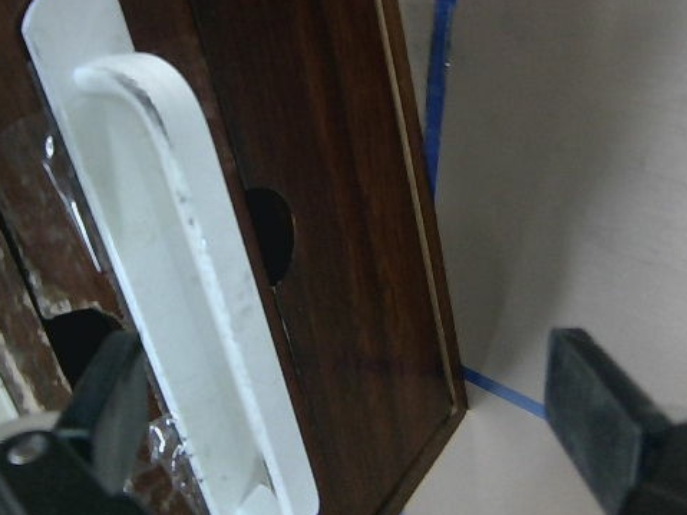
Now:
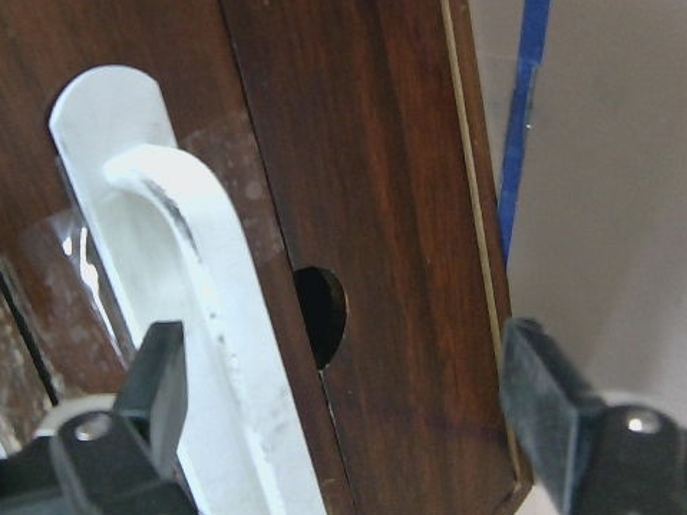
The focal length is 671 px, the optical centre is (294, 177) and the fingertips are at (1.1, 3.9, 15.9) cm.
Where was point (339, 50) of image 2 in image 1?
out of view
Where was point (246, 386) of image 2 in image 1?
[215, 266]
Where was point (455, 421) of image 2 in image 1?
[395, 342]
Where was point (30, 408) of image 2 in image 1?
[11, 301]
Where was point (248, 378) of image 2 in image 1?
[216, 258]
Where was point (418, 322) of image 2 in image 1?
[358, 247]
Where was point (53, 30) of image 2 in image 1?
out of view
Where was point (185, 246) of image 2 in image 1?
[156, 133]
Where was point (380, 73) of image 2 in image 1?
[315, 11]
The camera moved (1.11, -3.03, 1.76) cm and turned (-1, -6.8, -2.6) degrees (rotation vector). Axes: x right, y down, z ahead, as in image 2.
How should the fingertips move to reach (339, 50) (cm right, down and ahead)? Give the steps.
Match in image 1: out of view, so can't triangulate
Depth by eye ~ 22.0 cm
Right of the camera = (x - centre x) * depth / focal length = (339 - 294) * 22.0 / 671 = 1.5 cm
Down from the camera = (y - centre y) * depth / focal length = (50 - 177) * 22.0 / 671 = -4.2 cm
Offset = (right, down, depth) - fingertips = (1.5, -4.2, 22.0) - (1.1, 3.9, 15.9) = (0.4, -8.1, 6.1) cm
Between the fingers? no
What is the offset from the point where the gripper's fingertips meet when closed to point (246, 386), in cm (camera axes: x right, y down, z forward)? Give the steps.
Match in image 1: (215, 266)
Lens distortion: small
With the camera's turn undone = (215, 266) rotated by (1, 6.8, 2.6) degrees = (291, 252)
Disparity in y = 252 - 386 = -134 px
Pixels from centre = 252 - 177 = 75 px
Depth = (focal length * move down - pixels from centre * move ahead) / disparity = (671 * (-3.03) - 75 * 1.76) / (-134) = (-2033.13 - 132) / (-134) = -2165.13 / (-134) = 16.2 cm
Right of the camera = (x - centre x) * depth / focal length = (246 - 294) * 16.2 / 671 = -1.2 cm
Down from the camera = (y - centre y) * depth / focal length = (386 - 177) * 16.2 / 671 = 5.0 cm
Offset = (right, down, depth) - fingertips = (-1.2, 5.0, 16.2) - (1.1, 3.9, 15.9) = (-2.3, 1.1, 0.3) cm
Between the fingers? maybe
